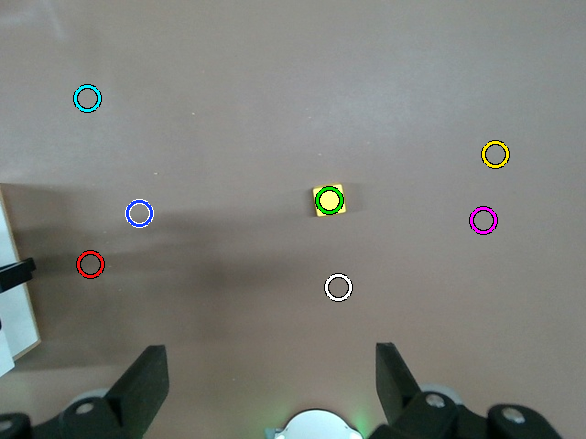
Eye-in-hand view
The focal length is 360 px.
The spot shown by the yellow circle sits 0.62 m from the camera.
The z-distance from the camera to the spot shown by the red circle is 0.72 m.
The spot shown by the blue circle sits 0.69 m from the camera.
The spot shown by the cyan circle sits 0.66 m from the camera.
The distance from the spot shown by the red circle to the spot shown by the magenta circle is 0.78 m.
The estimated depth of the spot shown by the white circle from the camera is 0.69 m.
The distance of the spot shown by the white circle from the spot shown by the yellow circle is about 0.37 m.
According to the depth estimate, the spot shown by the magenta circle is 0.65 m from the camera.
